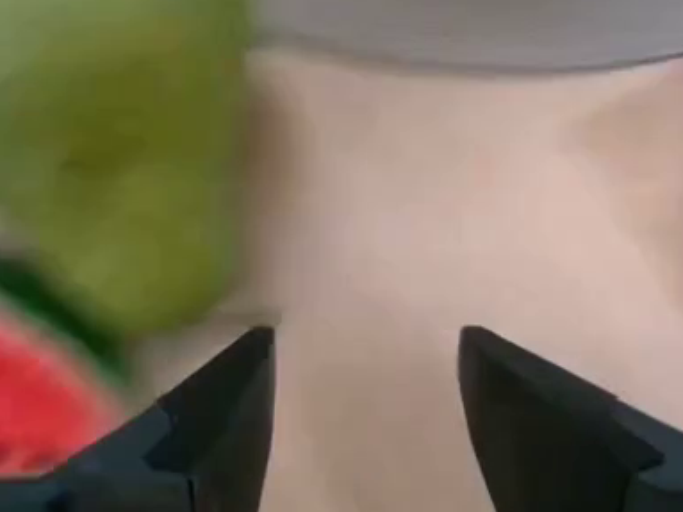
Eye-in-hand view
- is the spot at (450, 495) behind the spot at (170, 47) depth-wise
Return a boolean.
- true
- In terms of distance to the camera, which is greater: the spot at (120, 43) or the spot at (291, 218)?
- the spot at (291, 218)
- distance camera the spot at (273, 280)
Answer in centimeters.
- approx. 14.1 centimetres
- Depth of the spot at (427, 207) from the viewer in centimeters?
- approx. 14.4 centimetres
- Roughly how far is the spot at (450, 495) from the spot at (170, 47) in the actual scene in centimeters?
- approx. 10.9 centimetres
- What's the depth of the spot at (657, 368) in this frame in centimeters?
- approx. 13.3 centimetres
